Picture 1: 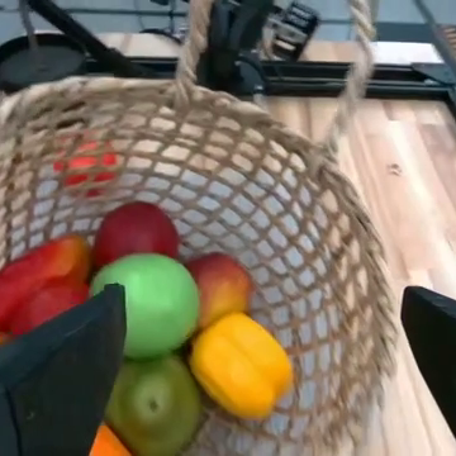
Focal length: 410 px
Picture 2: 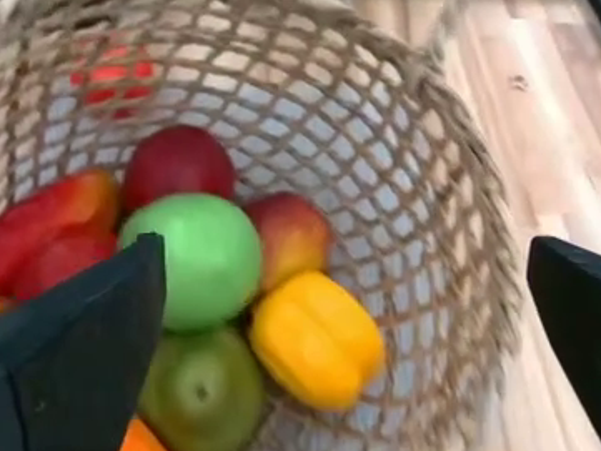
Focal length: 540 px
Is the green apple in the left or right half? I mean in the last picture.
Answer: left
